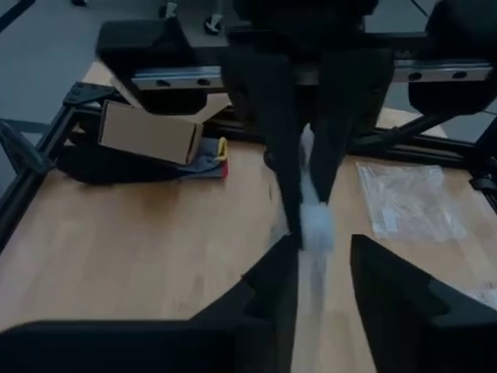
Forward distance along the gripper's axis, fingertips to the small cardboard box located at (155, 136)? The small cardboard box located at (155, 136) lies ahead of the gripper tips, along the gripper axis, by 29.6 cm.
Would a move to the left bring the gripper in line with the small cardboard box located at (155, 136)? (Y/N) Y
